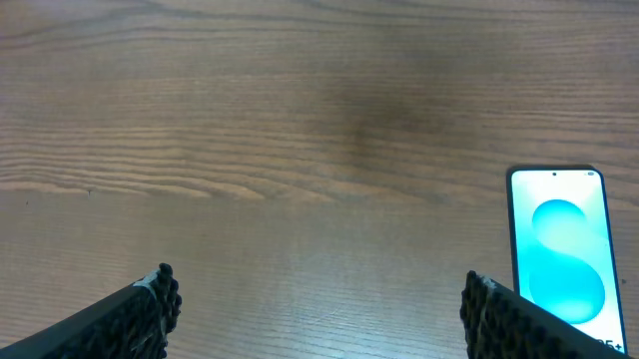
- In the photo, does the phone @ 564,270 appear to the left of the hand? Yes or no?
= No.
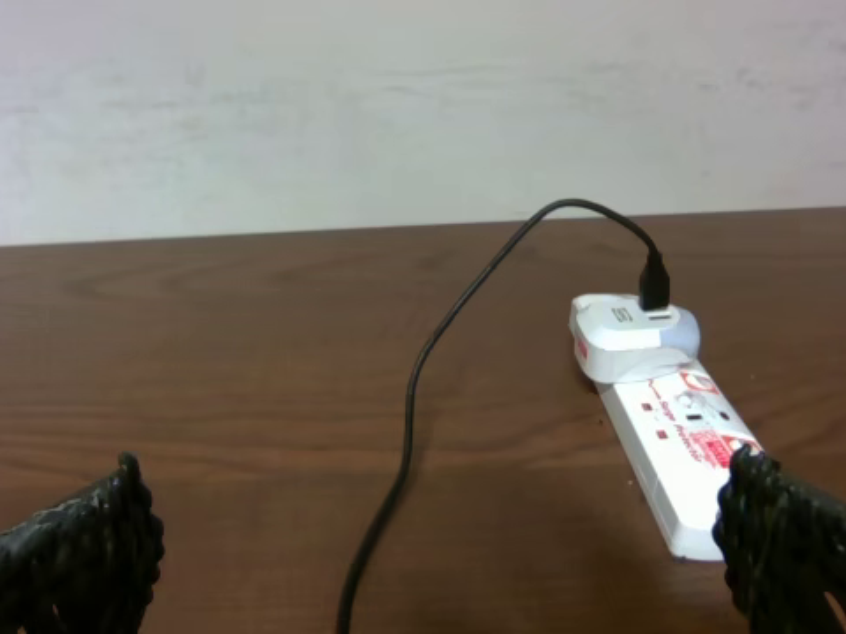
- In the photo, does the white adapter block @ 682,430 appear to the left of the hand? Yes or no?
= No.
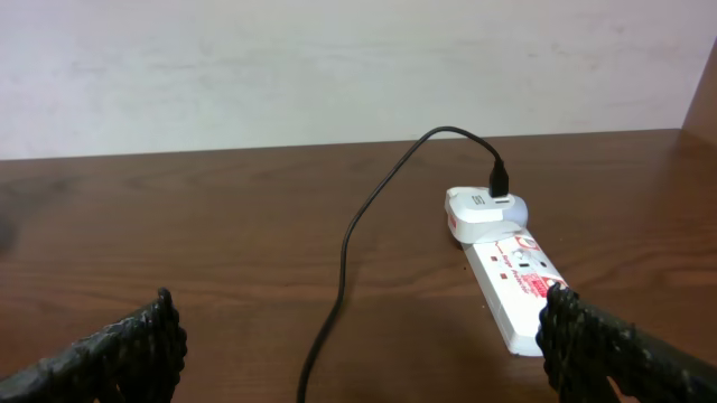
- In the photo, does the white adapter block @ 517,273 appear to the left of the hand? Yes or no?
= No.
